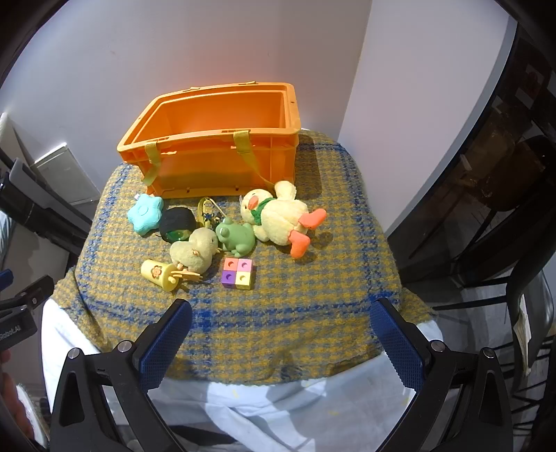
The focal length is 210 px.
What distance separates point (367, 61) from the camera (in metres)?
0.321

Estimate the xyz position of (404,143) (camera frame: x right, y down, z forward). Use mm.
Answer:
(209, -152, 292)

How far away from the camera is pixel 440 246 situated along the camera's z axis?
2.841 feet

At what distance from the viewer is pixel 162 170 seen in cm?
32.3

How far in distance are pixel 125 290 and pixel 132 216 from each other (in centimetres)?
14.3

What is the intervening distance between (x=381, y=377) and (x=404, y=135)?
0.384 metres

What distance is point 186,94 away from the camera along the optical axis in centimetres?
34.9

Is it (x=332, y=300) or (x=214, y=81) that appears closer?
(x=332, y=300)

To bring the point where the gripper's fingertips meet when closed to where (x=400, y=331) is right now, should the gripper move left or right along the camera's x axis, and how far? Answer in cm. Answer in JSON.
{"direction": "right", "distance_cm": 5.2}

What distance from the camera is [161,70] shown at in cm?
36.3

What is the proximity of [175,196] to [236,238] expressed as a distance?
0.174 m

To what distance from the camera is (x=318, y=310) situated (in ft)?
0.901

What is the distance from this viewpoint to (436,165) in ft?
0.742

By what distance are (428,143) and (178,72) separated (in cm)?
58.1

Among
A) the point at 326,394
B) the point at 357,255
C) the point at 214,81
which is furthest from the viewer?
the point at 214,81

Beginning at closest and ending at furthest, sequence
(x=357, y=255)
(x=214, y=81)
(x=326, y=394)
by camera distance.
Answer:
(x=326, y=394), (x=357, y=255), (x=214, y=81)

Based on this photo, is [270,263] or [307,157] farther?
[307,157]

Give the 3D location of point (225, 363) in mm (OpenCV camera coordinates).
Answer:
(-76, 178, 241)

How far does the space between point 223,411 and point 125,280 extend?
0.262 m

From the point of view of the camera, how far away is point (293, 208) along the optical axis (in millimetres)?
287

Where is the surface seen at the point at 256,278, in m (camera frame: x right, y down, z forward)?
(-0.034, 0.064, 0.294)

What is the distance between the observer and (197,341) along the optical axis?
253 millimetres

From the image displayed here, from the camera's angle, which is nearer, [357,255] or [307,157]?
[357,255]

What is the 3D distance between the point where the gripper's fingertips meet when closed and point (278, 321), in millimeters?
161

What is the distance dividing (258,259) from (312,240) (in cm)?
8.8

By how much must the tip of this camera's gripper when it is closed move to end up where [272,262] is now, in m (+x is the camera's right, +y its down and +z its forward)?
(-0.013, 0.005, 0.173)

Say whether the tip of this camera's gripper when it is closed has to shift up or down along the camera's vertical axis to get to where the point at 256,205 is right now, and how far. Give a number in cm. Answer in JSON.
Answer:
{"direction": "up", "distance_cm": 7.8}
